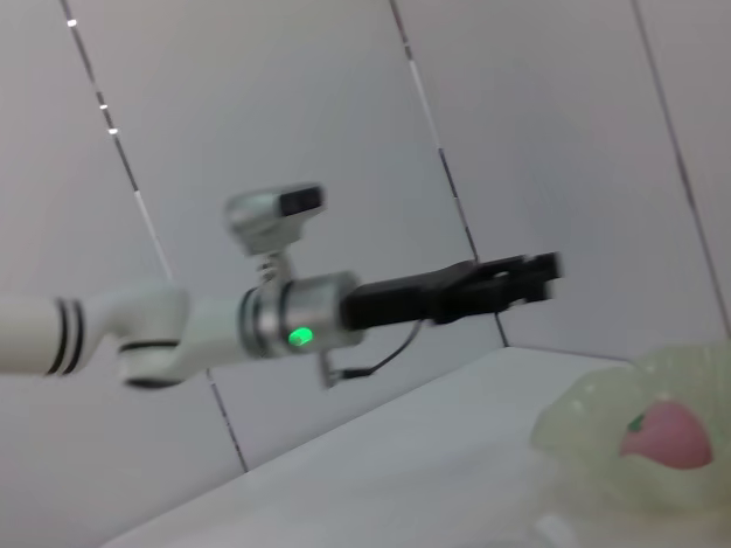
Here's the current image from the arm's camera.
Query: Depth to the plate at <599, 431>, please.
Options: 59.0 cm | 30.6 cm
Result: 59.0 cm
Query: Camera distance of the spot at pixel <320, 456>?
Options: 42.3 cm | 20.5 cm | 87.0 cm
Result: 87.0 cm
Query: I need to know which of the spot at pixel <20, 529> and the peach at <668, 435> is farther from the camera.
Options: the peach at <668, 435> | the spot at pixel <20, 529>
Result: the spot at pixel <20, 529>
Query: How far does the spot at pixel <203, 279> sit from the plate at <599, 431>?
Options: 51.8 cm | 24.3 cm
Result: 51.8 cm
